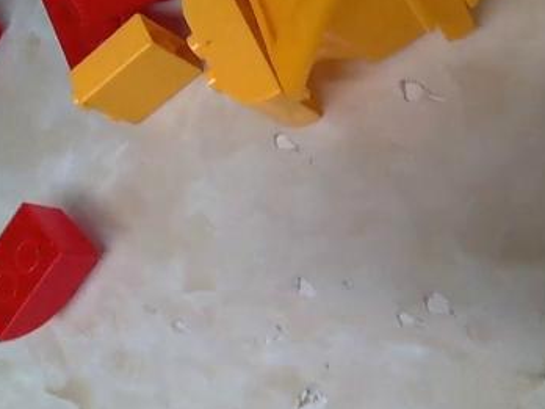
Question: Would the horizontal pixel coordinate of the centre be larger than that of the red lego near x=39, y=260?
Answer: Yes

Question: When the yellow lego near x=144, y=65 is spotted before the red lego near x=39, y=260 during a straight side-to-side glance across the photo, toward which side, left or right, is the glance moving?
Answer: Left

